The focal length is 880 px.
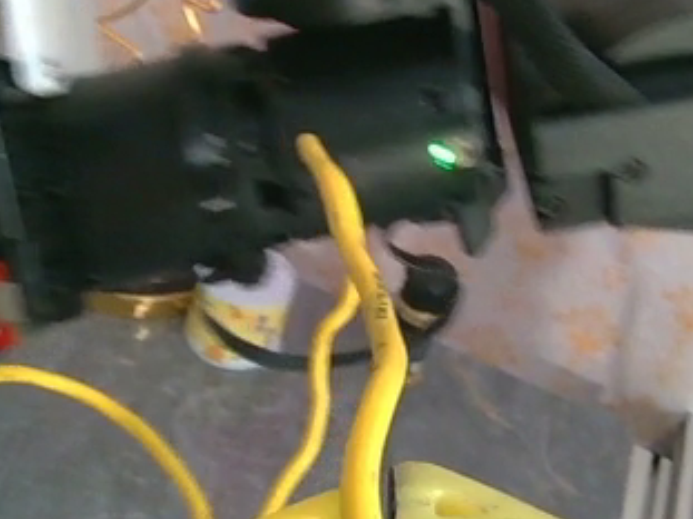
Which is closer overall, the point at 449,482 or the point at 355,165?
the point at 449,482

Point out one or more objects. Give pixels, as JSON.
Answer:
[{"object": "yellow cable", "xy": [384, 417]}]

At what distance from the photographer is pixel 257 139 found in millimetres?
209

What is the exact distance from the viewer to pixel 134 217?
210 mm

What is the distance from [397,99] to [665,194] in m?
0.064

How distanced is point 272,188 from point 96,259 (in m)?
0.046

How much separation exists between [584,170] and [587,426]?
55.2 centimetres

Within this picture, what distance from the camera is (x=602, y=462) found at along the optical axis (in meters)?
0.671

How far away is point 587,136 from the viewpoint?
183 millimetres

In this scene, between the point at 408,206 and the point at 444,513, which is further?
the point at 408,206

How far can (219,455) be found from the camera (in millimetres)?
597

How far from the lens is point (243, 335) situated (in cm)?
64.3

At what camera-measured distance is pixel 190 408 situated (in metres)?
0.623

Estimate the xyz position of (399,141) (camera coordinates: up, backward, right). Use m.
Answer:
(0.028, -0.206, 0.013)

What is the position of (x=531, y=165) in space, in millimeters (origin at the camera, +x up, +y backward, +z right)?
(21, -191, 41)

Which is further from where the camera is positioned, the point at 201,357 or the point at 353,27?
the point at 201,357

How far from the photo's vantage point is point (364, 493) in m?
0.083
